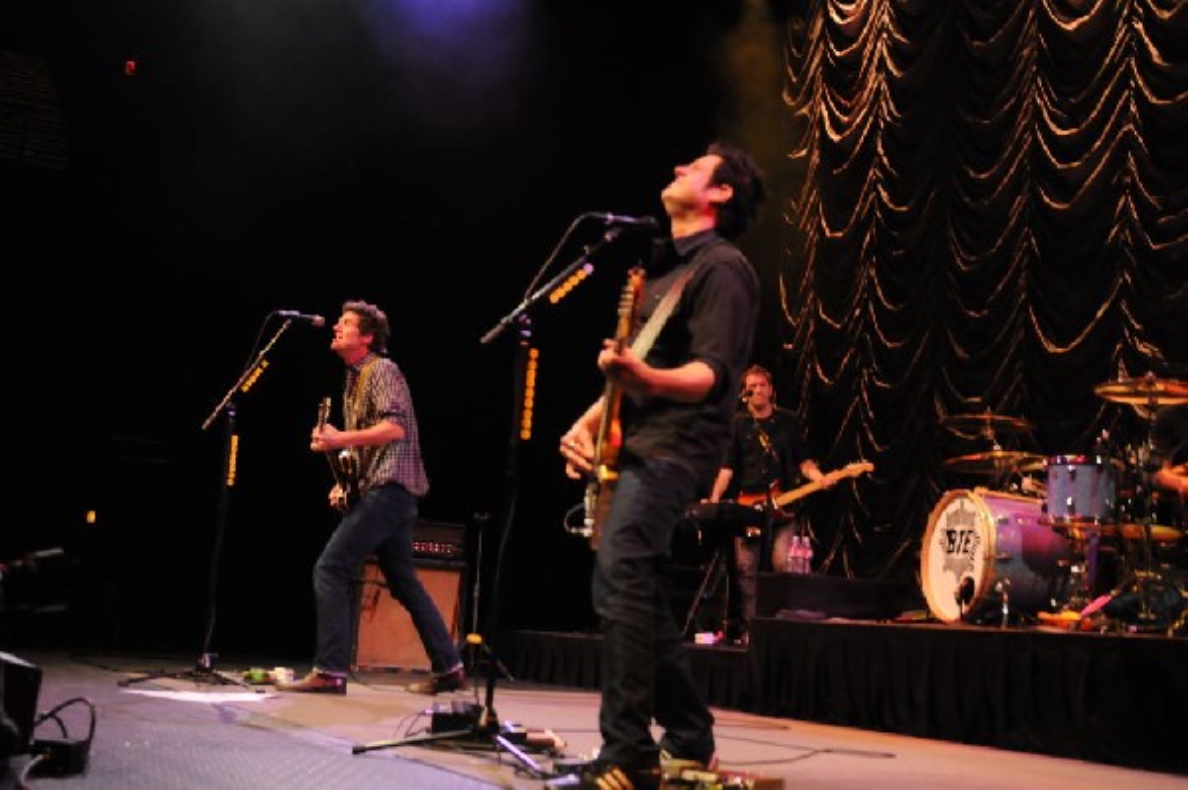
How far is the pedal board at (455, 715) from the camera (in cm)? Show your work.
Opposite edges: (429, 719), (481, 712)
Real size parallel to the image plane ≈ 19.0 cm
Apparent size = √((481 − 429)² + (719 − 712)²) = 52 px
Focal length ≈ 1330 px
Distance = focal length × real size ÷ apparent size = 1330 × 19.0 ÷ 52 = 486.0 cm
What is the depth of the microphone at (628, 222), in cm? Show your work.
Opposite edges: (587, 214), (658, 220)
Real size parallel to the image plane ≈ 23.3 cm
Apparent size = √((658 − 587)² + (220 − 214)²) = 71 px
Distance = focal length × real size ÷ apparent size = 1330 × 23.3 ÷ 71 = 436.5 cm
